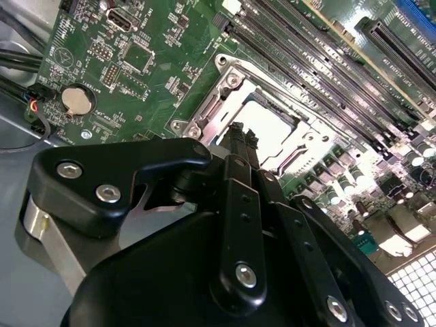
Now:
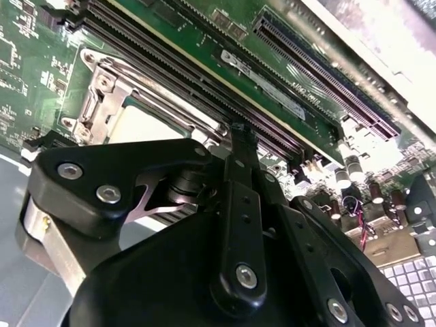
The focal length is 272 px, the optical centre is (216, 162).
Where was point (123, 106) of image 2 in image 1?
[243, 103]
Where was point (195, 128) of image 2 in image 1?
[300, 120]
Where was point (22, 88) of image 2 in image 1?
[144, 93]
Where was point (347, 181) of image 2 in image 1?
[421, 158]
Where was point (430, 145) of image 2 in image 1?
out of view
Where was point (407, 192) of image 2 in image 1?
out of view
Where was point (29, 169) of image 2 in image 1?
hidden
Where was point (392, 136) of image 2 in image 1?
out of view
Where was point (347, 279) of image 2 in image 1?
on the gripper
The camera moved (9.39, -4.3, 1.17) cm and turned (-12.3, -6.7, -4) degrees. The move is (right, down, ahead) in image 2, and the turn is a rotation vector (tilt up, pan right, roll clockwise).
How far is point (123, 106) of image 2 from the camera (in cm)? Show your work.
Match in image 1: (243, 103)
Lens distortion: small
Corrected for the turn = (243, 103) rotated by (12.3, 6.7, 4) degrees = (286, 39)
Disparity in x = 286 - 123 = 163 px
Pixels from centre = 286 - 216 = 70 px
Depth = (focal length * move right - pixels from centre * move ahead) / disparity = (272 * 9.39 - 70 * 1.17) / 163 = (2554.08 - 81.9) / 163 = 2472.18 / 163 = 15.2 cm
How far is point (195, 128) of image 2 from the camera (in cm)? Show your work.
Match in image 1: (300, 120)
Lens distortion: small
Corrected for the turn = (300, 120) rotated by (12.3, 6.7, 4) degrees = (348, 62)
Disparity in x = 348 - 195 = 153 px
Pixels from centre = 348 - 216 = 132 px
Depth = (focal length * move right - pixels from centre * move ahead) / disparity = (272 * 9.39 - 132 * 1.17) / 153 = (2554.08 - 154.44) / 153 = 2399.64 / 153 = 15.7 cm
